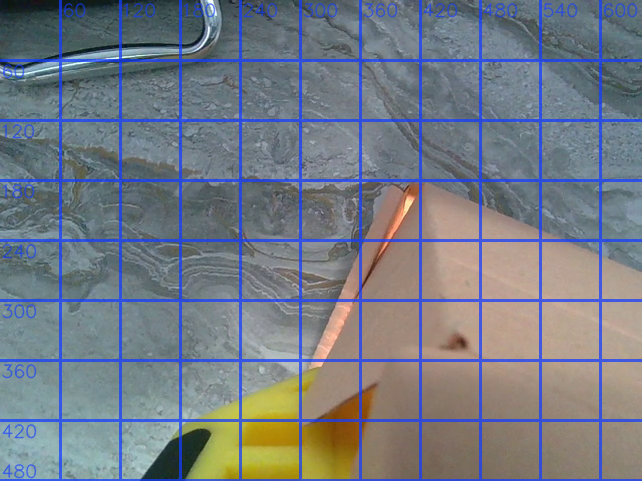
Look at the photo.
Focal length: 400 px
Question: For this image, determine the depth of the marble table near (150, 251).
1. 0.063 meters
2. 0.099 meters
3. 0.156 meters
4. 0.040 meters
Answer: 3.

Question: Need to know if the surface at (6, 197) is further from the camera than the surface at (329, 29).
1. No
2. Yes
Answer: 1.

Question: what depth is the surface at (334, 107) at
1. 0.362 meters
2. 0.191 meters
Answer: 2.

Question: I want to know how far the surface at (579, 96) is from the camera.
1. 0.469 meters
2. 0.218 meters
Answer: 2.

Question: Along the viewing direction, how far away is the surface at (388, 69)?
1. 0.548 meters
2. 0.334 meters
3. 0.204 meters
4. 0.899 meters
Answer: 3.

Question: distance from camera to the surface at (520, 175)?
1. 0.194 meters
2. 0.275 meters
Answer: 1.

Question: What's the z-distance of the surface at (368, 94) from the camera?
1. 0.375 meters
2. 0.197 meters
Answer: 2.

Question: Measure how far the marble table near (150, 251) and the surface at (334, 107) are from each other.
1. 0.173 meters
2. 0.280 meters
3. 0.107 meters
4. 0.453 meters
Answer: 3.

